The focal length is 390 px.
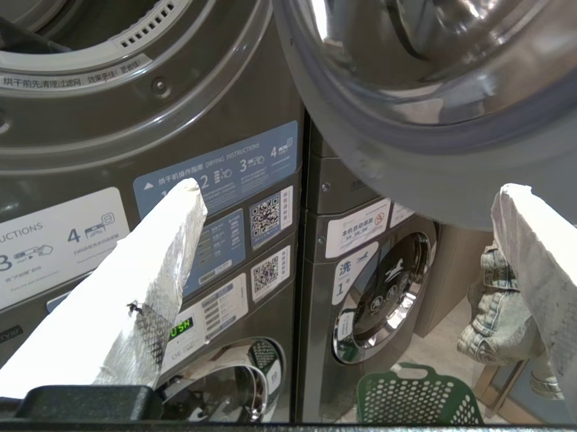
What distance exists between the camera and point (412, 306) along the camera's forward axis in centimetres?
143.7

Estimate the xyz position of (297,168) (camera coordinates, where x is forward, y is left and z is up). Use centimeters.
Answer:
(69.7, -1.6, 8.6)

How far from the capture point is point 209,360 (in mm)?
723

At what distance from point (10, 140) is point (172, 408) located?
52.5 centimetres

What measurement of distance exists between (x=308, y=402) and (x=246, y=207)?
0.789 m

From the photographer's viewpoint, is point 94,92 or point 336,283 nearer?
point 94,92

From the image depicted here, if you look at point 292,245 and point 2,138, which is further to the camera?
point 292,245

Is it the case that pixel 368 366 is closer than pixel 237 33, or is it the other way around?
pixel 237 33

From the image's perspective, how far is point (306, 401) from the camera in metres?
1.151

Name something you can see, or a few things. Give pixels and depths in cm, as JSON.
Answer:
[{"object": "blue label", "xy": [228, 170], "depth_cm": 57.1}]

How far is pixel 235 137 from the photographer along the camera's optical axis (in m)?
0.560

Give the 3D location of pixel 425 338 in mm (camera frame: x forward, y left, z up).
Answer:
(1736, -631, -568)

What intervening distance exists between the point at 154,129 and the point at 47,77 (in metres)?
0.117

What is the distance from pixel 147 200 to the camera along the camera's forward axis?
0.491 m

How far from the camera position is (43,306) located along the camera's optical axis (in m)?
0.448

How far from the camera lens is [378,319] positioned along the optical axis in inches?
50.04

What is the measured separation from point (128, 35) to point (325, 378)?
1.037 m

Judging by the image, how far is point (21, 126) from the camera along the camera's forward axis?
375 mm
